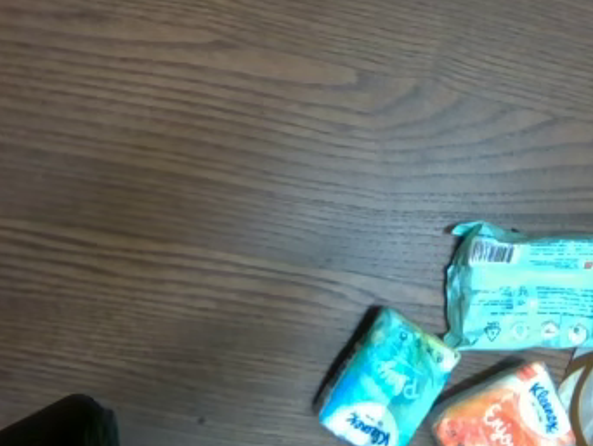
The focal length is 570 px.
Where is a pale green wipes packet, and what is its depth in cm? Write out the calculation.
Pixel: (545, 292)
Edges: (543, 346), (548, 238)
Size in the image = sqrt((548 - 543)^2 + (346 - 238)^2) = 108 px
Physical size ≈ 6.4 cm
Distance = focal length * physical size / size in the image = 570 * 6.4 / 108 = 33.8 cm
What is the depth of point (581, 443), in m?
0.34
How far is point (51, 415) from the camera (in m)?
0.08
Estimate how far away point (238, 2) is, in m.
0.33
